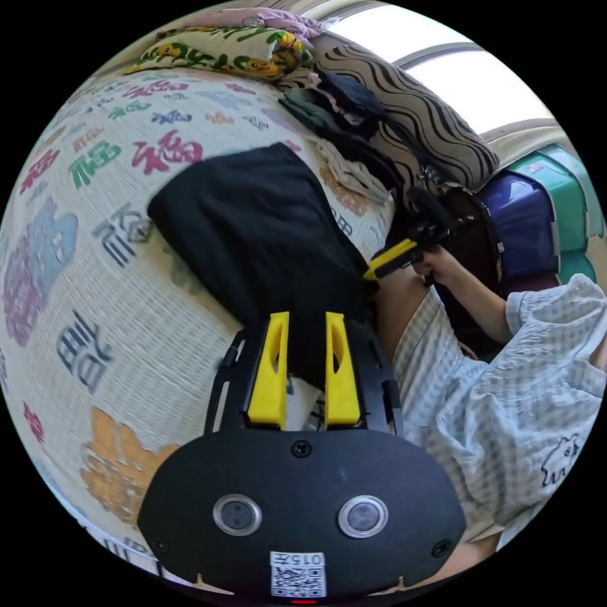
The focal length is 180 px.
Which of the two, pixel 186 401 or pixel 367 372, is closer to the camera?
pixel 367 372

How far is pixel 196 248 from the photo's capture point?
15.3cm

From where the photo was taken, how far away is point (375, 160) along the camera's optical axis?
34.7cm

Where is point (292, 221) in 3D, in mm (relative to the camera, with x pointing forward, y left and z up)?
(234, 21, 125)

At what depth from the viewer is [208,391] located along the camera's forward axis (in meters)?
0.16

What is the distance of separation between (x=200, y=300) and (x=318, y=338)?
156 mm

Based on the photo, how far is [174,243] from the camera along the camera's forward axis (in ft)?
0.48

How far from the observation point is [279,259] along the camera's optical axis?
215 mm

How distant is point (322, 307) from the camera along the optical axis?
25.2 centimetres

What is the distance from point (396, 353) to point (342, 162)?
0.49 m

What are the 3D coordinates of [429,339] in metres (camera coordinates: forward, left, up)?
(0.334, -0.268, -0.067)

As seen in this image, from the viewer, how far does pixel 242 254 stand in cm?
18.5

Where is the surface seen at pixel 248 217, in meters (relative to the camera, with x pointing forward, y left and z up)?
(0.193, 0.073, 0.113)

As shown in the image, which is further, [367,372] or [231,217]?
[231,217]

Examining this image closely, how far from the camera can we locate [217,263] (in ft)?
0.55

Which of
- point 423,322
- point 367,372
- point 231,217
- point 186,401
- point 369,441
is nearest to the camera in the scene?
point 369,441

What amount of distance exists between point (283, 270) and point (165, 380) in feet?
0.60

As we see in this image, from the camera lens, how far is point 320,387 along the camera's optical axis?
239mm

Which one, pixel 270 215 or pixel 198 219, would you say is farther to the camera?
pixel 270 215

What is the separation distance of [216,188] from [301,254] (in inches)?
5.60

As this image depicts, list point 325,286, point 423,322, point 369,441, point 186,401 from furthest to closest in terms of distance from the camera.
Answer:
1. point 423,322
2. point 325,286
3. point 186,401
4. point 369,441

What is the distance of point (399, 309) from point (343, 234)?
0.22 meters

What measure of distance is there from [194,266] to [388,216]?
2.226 feet
